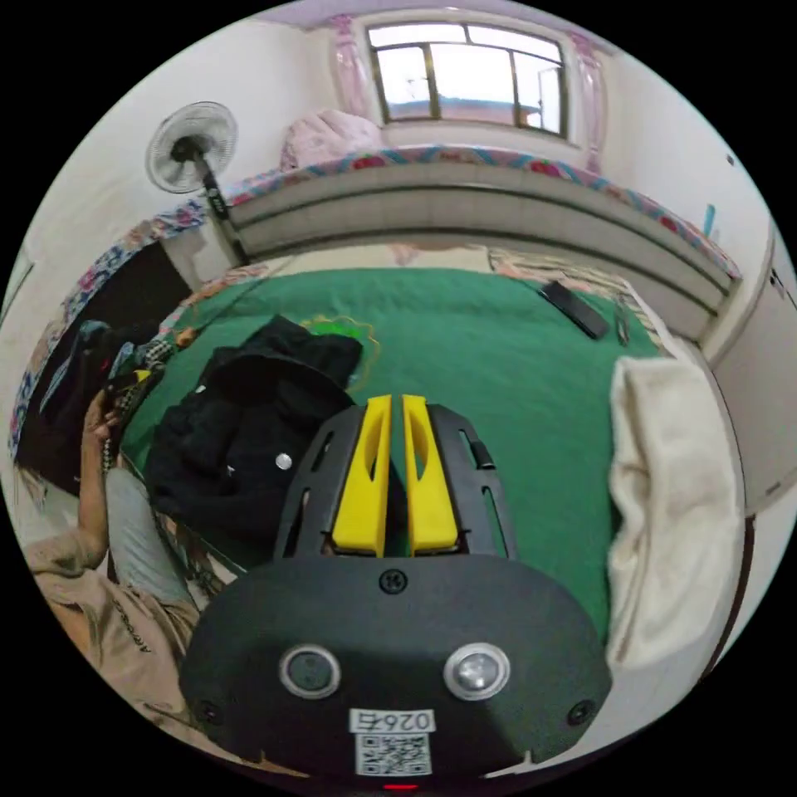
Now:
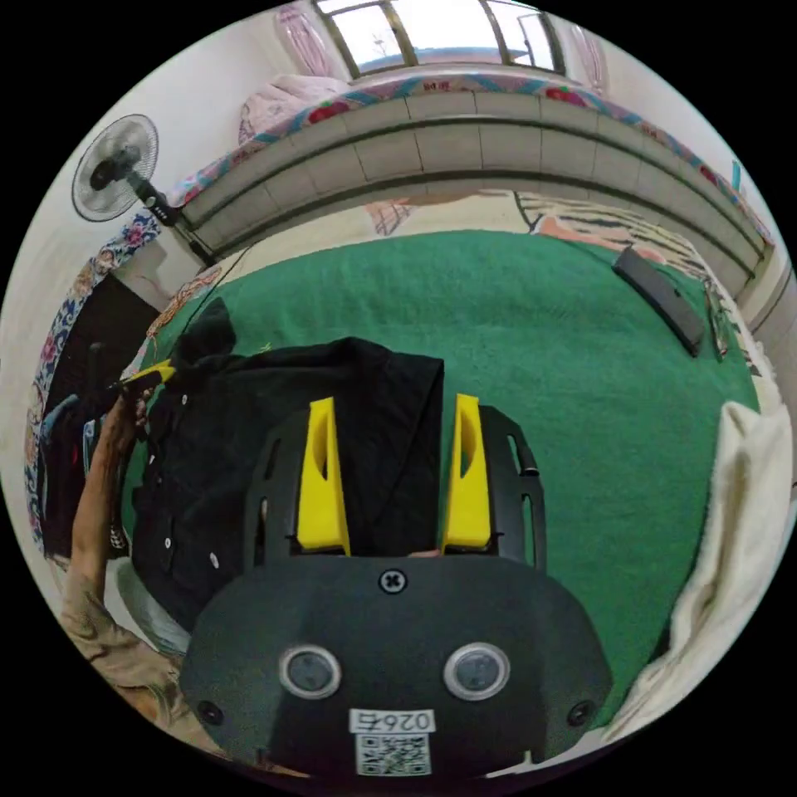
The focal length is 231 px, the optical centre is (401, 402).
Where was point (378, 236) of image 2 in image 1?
[394, 265]
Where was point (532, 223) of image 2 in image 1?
[494, 267]
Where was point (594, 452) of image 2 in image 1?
[509, 367]
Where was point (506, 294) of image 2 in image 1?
[467, 300]
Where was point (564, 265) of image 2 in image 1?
[504, 289]
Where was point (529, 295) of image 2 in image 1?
[479, 302]
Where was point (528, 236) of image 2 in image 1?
[490, 275]
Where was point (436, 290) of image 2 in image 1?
[429, 296]
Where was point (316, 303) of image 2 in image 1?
[357, 295]
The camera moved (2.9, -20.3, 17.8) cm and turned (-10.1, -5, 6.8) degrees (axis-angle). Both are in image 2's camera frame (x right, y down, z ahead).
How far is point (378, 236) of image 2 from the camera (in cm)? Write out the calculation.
In image 1: (394, 265)
Lens distortion: too large to triangulate
Estimated depth: about 38.5 cm
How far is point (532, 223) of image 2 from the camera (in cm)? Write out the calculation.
In image 1: (494, 267)
Lens distortion: too large to triangulate
Estimated depth: about 30.7 cm
